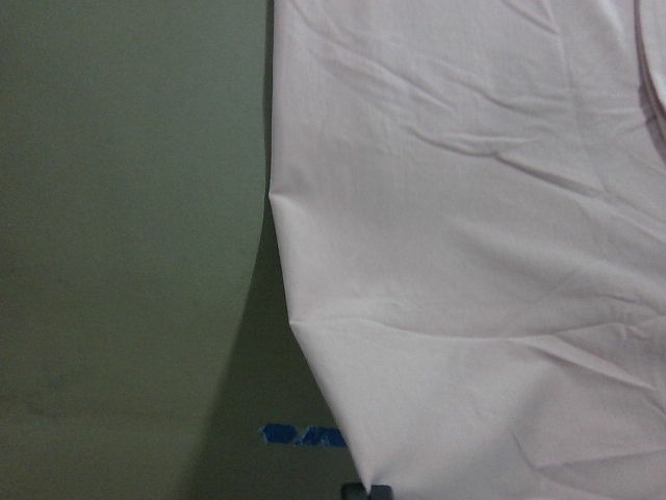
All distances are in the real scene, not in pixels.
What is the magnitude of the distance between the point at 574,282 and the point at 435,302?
0.10 meters

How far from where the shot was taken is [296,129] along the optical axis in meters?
0.27

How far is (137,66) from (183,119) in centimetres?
3.5

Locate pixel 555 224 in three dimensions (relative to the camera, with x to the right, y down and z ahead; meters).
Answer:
(0.146, -0.019, 0.318)

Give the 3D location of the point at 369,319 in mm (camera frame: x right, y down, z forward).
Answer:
(20, 37, 272)

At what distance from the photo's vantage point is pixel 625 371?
325mm

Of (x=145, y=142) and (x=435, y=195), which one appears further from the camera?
(x=435, y=195)

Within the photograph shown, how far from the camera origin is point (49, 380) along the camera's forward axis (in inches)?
8.98

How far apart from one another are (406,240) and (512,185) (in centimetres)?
8.3

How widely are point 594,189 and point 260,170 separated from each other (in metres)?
0.23

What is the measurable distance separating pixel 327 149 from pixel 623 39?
246 mm

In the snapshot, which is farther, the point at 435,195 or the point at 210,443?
the point at 435,195

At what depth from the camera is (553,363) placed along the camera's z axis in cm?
30.7

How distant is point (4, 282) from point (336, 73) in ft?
0.67

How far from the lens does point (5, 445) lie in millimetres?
221

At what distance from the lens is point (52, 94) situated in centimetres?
23.8

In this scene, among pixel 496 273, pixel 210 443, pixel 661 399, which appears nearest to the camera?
pixel 210 443

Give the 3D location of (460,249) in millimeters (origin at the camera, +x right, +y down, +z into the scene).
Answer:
(77, -2, 295)

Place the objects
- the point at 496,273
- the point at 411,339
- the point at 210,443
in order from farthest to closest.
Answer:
the point at 496,273 → the point at 411,339 → the point at 210,443

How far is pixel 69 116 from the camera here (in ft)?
0.79

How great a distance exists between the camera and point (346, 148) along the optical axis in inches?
11.01

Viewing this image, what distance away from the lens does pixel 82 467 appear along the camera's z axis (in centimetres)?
22.9
